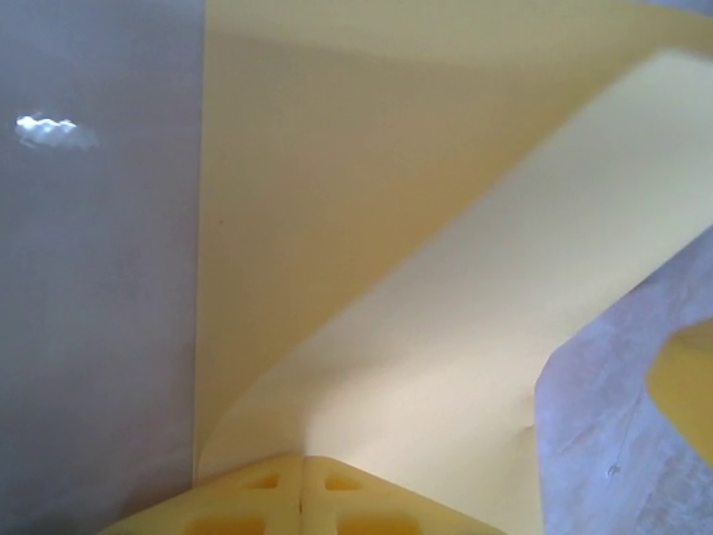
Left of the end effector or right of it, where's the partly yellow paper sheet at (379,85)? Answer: I'd say right.
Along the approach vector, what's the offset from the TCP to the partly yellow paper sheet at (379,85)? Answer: About 14 millimetres along the axis.
